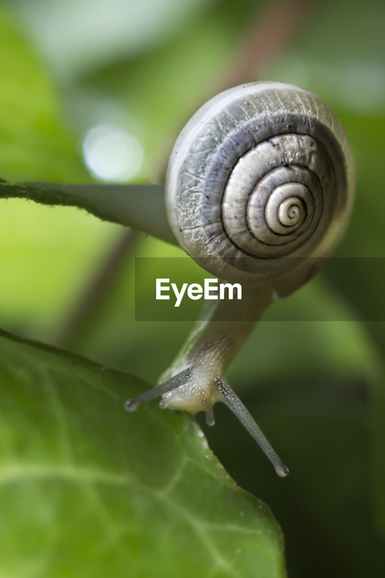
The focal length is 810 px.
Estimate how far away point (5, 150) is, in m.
0.059
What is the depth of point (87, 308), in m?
0.080
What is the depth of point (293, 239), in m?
0.057
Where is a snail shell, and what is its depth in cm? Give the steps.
Location: (260, 183)
Endpoints: (210, 271), (308, 92)
Size in pixels = sqrt((308 - 210)**2 + (271 - 92)**2) = 204 px
True size ~ 1.4 cm
Depth = focal length * true size / size in pixels = 810 * 1.4 / 204 = 5.6 cm
